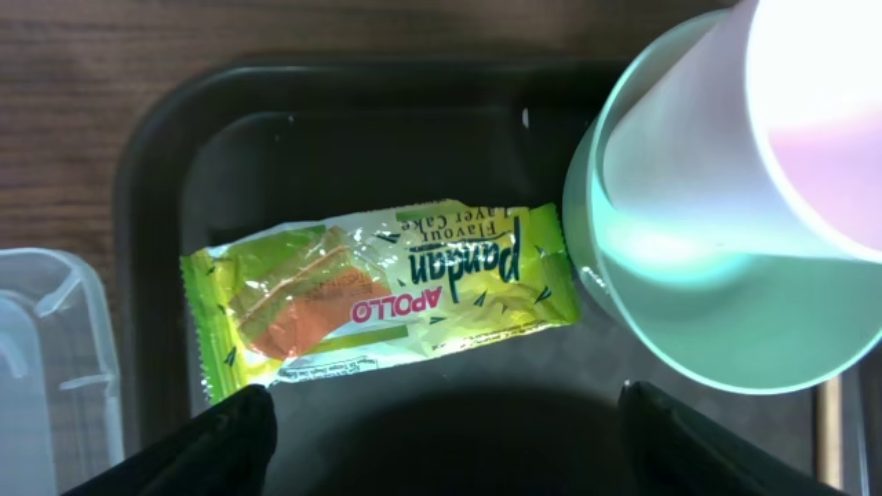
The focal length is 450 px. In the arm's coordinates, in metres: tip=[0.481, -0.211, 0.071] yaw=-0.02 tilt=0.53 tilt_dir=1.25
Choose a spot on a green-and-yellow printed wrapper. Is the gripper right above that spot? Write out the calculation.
Green-and-yellow printed wrapper: at (353, 294)
Spot straight below the gripper: (412, 356)
Gap right in the picture ~ -0.019 m
Gap up in the picture ~ 0.021 m
Picture right, in the arm's axes = (cos(yaw), sin(yaw)) = (cos(-0.02), sin(-0.02)) = (1.000, -0.020)
Picture up, in the arm's axes = (-sin(yaw), cos(yaw)) = (0.020, 1.000)
Move = gap right * picture right + gap up * picture up = -0.019 * (1.000, -0.020) + 0.021 * (0.020, 1.000) = (-0.019, 0.021) m
Target = tip + move = (0.481, -0.211) + (-0.019, 0.021) = (0.462, -0.190) m
Length of the move = sqrt((-0.019)**2 + 0.021**2) = 0.028 m
Lined up (within 0.02 m)? 0.028 >= 0.02, so no
